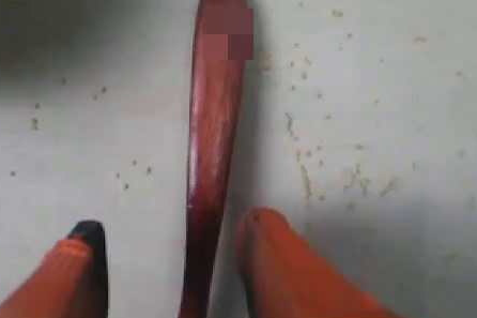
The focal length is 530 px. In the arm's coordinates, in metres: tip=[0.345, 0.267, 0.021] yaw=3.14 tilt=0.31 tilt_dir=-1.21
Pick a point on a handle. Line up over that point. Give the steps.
Handle: pixel (222, 40)
Going straight down, the gripper lands at: (184, 236)
Offset right in the picture ≈ 0.009 m
Offset up in the picture ≈ 0.053 m
Picture right, in the arm's axes = (cos(yaw), sin(yaw)) = (cos(3.14), sin(3.14)) = (-1.000, 0.002)
Picture up, in the arm's axes = (-sin(yaw), cos(yaw)) = (-0.002, -1.000)
Move = offset right × picture right + offset up × picture up = 0.009 × (-1.000, 0.002) + 0.053 × (-0.002, -1.000) = (-0.009, -0.053) m
New position = tip + move = (0.345, 0.267) + (-0.009, -0.053) = (0.336, 0.214) m
Distance to move = √((-0.009)² + (-0.053)²) = 0.054 m
Lined up already (within 0.02 m)? 0.054 ≥ 0.02, so no
